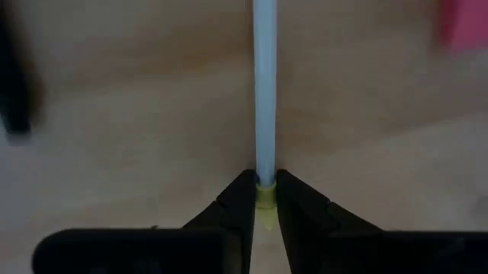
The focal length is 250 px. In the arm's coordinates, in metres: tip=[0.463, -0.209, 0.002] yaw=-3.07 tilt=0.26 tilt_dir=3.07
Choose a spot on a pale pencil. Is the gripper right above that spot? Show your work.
Pale pencil: pixel (265, 90)
Spot straight below the gripper: (268, 182)
Error right in the image ≈ -0.002 m
Error up in the image ≈ 0.041 m
Image right, in the arm's axes = (cos(yaw), sin(yaw)) = (cos(-3.07), sin(-3.07)) = (-0.997, -0.072)
Image up, in the arm's axes = (-sin(yaw), cos(yaw)) = (0.072, -0.997)
Move = error right × image right + error up × image up = -0.002 × (-0.997, -0.072) + 0.041 × (0.072, -0.997) = (0.005, -0.041) m
Goal = tip + move = (0.463, -0.209) + (0.005, -0.041) = (0.468, -0.250) m
Distance to move = √(0.005² + (-0.041)²) = 0.041 m
Lined up (within 0.02 m)? 0.041 ≥ 0.02, so no
